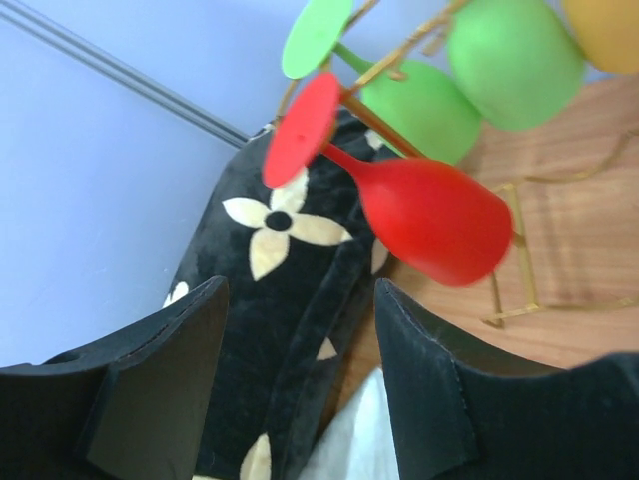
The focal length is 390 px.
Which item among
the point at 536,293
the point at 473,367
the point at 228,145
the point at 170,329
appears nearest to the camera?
the point at 473,367

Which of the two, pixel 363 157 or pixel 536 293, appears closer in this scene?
pixel 536 293

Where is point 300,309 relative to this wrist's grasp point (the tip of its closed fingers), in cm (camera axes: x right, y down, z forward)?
(-1.5, 7.2, 34.6)

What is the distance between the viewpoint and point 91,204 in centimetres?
71.7

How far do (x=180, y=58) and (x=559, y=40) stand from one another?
0.589 meters

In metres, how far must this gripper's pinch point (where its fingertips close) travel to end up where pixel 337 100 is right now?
0.110

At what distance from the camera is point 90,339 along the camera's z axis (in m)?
0.717

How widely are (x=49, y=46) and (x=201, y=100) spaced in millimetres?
265

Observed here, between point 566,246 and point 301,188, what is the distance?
0.312 metres

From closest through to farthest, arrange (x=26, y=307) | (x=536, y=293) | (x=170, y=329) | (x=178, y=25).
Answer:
(x=170, y=329) < (x=536, y=293) < (x=178, y=25) < (x=26, y=307)

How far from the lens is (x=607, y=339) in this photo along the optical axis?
360 millimetres

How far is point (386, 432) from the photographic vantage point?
1.609ft

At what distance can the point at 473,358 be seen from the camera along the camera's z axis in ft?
0.244

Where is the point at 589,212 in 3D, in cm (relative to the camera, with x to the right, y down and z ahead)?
(29.2, -2.7, 41.1)

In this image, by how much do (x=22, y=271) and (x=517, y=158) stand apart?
796mm

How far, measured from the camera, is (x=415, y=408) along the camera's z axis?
0.295 ft

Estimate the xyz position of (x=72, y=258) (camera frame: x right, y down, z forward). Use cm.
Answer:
(-44.4, 3.8, 69.9)

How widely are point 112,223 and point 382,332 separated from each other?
738 mm

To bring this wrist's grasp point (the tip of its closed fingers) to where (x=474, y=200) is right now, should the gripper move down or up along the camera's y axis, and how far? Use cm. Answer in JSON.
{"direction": "up", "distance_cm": 4.4}

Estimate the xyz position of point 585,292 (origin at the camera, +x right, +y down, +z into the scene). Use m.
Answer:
(0.272, 0.056, 0.388)

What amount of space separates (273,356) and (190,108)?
0.560 metres

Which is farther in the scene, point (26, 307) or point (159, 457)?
point (26, 307)

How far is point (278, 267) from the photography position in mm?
493

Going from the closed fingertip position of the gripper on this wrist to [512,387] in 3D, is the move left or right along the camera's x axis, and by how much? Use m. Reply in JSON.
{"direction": "right", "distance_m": 0.030}

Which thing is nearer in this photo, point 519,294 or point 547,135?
point 519,294

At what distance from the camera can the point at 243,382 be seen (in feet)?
1.599

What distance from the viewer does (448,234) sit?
0.839 ft
